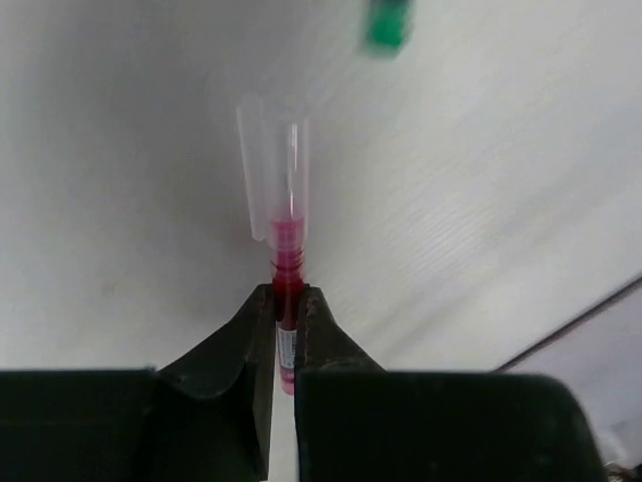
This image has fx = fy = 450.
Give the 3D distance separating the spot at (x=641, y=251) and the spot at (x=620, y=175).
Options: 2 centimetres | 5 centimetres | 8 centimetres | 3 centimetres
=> 8 centimetres
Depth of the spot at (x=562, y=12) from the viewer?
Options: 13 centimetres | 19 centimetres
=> 13 centimetres
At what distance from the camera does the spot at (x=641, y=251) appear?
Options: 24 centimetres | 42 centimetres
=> 24 centimetres
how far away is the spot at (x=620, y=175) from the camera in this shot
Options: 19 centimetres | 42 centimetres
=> 19 centimetres
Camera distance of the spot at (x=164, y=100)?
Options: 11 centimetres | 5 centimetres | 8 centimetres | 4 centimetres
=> 11 centimetres
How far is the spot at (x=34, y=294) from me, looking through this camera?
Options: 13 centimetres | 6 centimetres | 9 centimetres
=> 13 centimetres
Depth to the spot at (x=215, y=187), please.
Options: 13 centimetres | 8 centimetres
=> 13 centimetres
